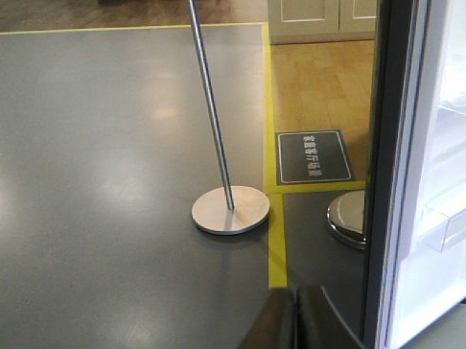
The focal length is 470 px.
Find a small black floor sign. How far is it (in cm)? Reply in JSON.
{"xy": [314, 157], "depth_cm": 198.8}
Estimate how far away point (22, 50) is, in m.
3.42
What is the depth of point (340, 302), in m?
1.31
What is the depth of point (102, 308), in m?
1.33
